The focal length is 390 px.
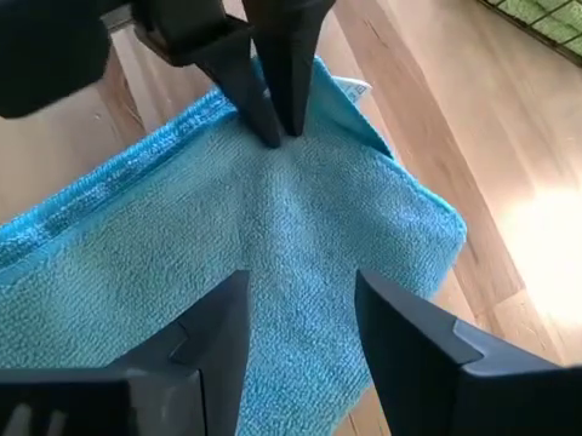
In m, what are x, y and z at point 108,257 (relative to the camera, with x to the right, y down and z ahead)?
(-0.077, 0.017, 0.162)

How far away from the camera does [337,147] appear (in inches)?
8.32

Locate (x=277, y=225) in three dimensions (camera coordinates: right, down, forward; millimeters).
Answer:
(-7, 4, 189)

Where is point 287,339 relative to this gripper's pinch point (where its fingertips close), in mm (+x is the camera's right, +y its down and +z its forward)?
(-6, 36, 67)

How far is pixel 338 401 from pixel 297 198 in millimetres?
96

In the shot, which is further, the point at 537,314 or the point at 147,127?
the point at 537,314

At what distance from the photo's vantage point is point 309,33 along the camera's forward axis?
157mm

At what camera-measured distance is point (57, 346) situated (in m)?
0.15

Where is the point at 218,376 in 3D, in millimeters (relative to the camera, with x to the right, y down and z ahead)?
(-13, 27, 67)

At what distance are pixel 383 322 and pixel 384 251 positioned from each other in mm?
119

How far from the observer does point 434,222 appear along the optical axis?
0.21 metres

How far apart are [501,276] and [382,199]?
0.288 ft

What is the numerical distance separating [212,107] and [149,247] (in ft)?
0.25

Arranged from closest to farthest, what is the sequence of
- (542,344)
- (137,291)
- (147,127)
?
(137,291), (147,127), (542,344)

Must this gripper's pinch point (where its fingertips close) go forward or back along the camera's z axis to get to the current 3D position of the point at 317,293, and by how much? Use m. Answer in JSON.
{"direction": "forward", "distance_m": 0.077}

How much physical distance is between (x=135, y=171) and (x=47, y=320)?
7.1 centimetres

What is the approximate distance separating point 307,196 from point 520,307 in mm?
140

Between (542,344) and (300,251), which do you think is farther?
(542,344)

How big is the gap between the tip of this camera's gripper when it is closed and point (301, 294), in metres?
0.08

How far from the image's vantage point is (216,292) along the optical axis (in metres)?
0.09

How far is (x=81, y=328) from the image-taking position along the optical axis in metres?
0.15

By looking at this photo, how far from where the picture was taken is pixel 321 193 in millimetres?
203

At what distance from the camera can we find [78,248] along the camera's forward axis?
158mm

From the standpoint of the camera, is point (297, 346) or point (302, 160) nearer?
point (297, 346)

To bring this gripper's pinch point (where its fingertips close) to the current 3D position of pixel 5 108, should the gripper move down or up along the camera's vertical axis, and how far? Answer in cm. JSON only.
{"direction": "up", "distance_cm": 5.0}

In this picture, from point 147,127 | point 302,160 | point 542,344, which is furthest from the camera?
point 542,344

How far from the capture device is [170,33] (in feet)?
0.39
